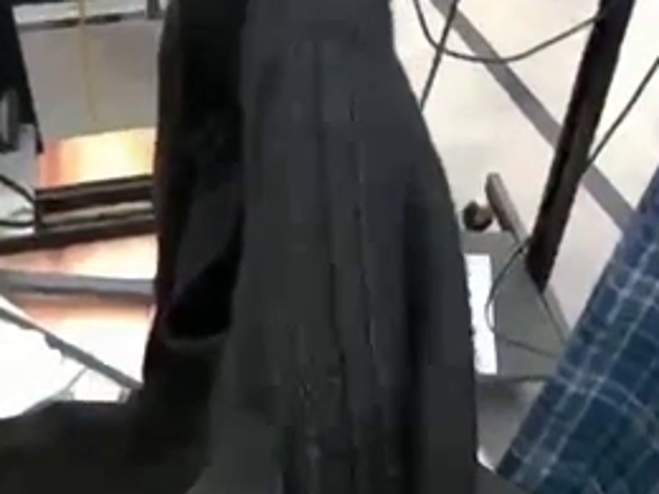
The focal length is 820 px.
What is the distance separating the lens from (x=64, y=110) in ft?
7.558

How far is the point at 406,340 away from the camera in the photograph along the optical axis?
88 mm

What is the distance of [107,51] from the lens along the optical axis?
8.613 ft

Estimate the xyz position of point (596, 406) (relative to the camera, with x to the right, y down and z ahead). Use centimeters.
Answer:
(22.4, 13.7, 70.4)

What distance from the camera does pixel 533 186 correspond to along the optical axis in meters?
2.176

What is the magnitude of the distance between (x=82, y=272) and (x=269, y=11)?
26.40 inches

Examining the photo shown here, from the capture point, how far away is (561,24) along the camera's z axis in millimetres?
2936

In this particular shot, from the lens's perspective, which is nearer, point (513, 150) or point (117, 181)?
point (117, 181)

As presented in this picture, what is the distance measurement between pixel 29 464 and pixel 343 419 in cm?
48.4

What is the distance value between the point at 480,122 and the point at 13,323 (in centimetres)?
191.6

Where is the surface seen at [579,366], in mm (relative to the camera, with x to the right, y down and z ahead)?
(209, 102, 705)

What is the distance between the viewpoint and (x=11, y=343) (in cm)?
64.1

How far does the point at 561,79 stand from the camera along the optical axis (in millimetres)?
2631

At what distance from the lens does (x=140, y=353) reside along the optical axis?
66.6cm

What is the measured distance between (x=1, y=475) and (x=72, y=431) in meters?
0.053

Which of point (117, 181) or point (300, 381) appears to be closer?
point (300, 381)

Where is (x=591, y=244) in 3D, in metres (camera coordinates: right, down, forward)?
(0.601, -0.001, 1.957)

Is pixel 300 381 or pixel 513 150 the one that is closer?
pixel 300 381

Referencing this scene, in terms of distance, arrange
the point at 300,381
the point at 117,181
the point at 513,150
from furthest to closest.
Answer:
the point at 513,150 > the point at 117,181 > the point at 300,381

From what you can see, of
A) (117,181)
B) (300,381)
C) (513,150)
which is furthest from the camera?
(513,150)

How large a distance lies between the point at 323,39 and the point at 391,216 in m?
0.025

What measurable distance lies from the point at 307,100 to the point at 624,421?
0.666m

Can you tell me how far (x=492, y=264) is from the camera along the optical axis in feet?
5.610
